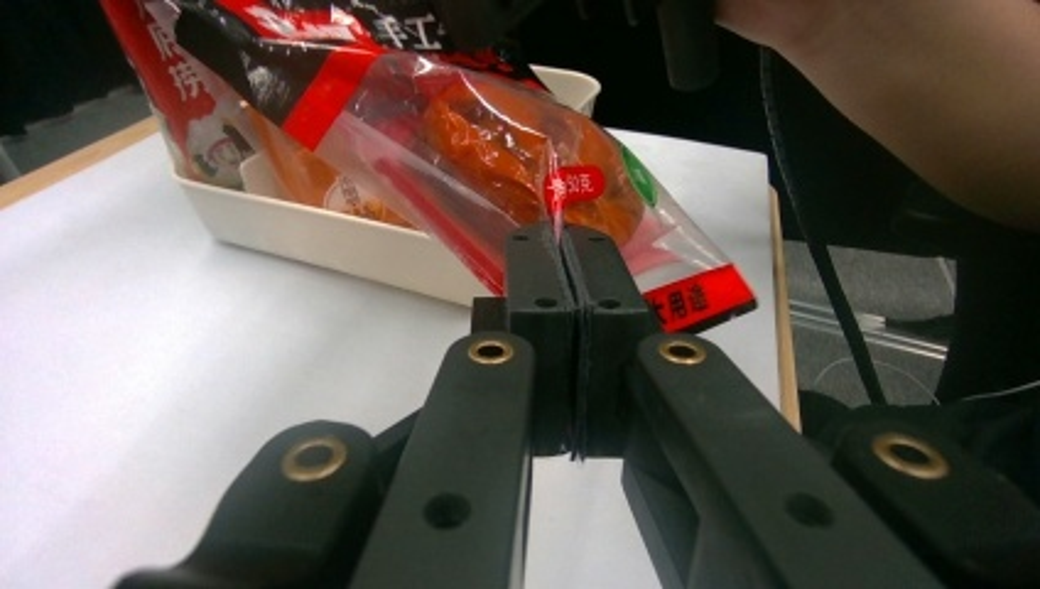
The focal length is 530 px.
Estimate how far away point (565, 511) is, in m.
0.210
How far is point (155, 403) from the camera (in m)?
0.245
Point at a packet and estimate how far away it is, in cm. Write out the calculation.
Position in the image: (452, 141)
Opposite edges: (415, 223), (521, 84)
Size in pixels = sqrt((521 - 415)^2 + (223 - 84)^2) = 175 px
True size: about 5.1 cm
Depth = focal length * true size / size in pixels = 530 * 5.1 / 175 = 15.4 cm
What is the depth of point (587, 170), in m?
0.144
